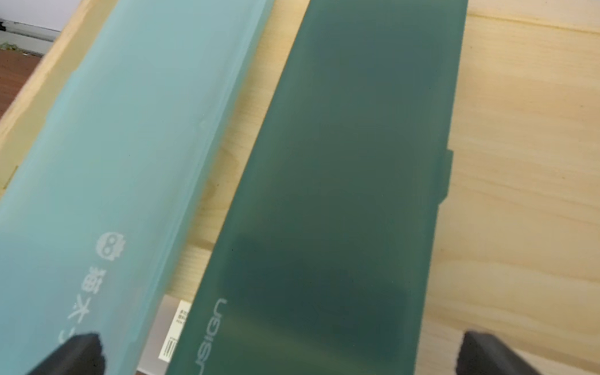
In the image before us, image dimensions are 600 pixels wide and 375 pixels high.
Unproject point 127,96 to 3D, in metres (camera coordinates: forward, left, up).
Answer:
(0.172, 0.082, 0.040)

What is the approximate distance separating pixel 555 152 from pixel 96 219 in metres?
0.192

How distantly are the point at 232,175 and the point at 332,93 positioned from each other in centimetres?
5.5

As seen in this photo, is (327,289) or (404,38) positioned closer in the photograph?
(327,289)

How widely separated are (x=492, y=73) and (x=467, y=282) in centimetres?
9.7

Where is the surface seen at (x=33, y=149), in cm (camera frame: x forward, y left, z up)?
(16.4, 12.1, 1.6)

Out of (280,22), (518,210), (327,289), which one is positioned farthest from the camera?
(280,22)

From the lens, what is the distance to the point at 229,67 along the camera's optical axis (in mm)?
179

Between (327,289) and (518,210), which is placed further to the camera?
(518,210)

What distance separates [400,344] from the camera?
0.126 meters

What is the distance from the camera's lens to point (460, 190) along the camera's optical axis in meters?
0.165

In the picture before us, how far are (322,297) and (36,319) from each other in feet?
0.337

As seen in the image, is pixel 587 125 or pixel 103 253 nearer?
pixel 103 253

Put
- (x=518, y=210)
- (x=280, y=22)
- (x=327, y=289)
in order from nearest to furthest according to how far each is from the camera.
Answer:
1. (x=327, y=289)
2. (x=518, y=210)
3. (x=280, y=22)

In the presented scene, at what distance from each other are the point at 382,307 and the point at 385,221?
0.027 meters

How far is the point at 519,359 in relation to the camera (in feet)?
0.291

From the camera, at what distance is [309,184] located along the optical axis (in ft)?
0.481

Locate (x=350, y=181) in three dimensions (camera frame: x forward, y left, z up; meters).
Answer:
(0.147, -0.018, 0.003)

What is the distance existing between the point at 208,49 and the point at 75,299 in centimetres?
11.7

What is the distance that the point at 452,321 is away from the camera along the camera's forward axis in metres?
0.147

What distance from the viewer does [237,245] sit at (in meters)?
0.138

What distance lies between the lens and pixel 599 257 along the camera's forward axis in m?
0.156

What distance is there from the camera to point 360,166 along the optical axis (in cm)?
14.9
